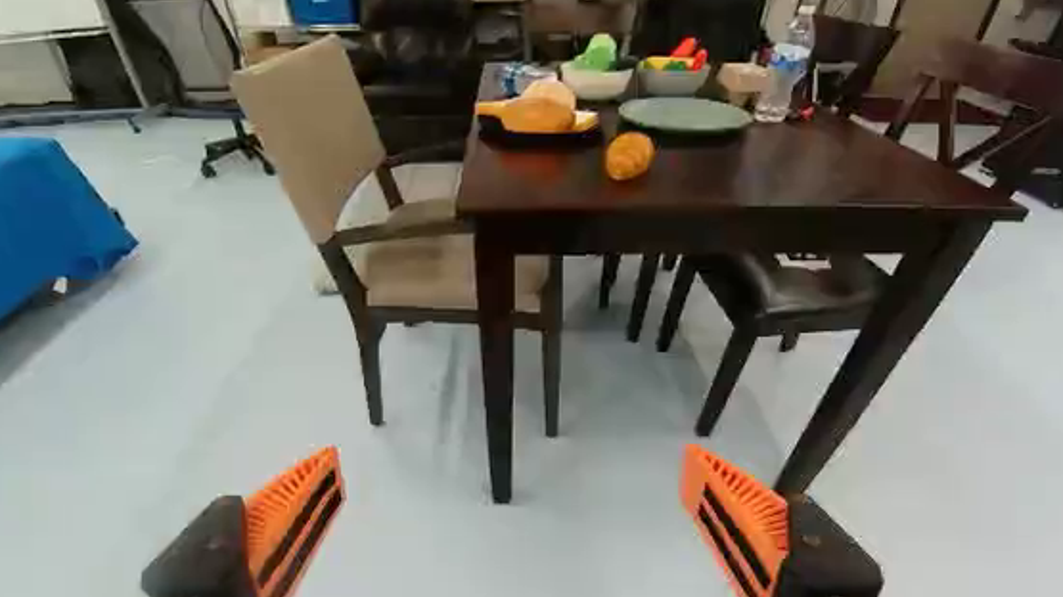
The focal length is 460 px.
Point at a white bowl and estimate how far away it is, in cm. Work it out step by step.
Location: (594, 85)
Opposite edges: (562, 79), (627, 87)
Span in pixels = √((627 - 562)² + (87 - 79)²) = 65 px
True span ≈ 14.5 cm
Distance from the camera = focal length × true span / span in pixels = 460 × 14.5 / 65 = 102.6 cm
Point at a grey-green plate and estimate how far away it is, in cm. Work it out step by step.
Location: (667, 113)
Opposite edges: (621, 115), (749, 115)
Span in pixels = 749 - 621 = 128 px
True span ≈ 25.7 cm
Distance from the camera = focal length × true span / span in pixels = 460 × 25.7 / 128 = 92.4 cm
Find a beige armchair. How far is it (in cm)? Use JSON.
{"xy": [299, 98], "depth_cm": 80.8}
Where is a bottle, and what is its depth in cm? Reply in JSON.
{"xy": [790, 56], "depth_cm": 83.4}
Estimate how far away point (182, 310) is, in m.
1.655
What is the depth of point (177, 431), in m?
1.214
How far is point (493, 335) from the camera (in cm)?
72.2
